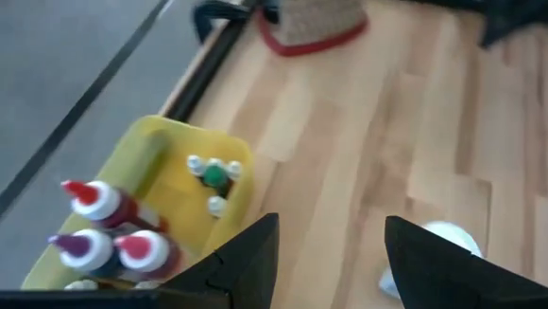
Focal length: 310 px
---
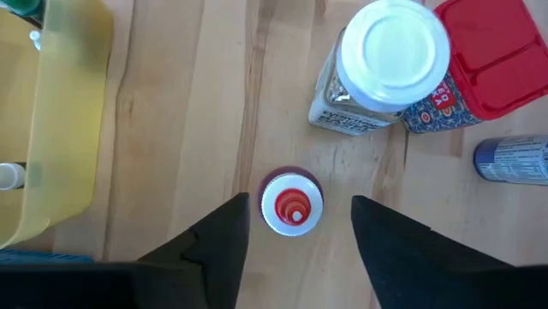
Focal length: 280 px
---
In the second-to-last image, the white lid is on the left.
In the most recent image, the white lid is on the right.
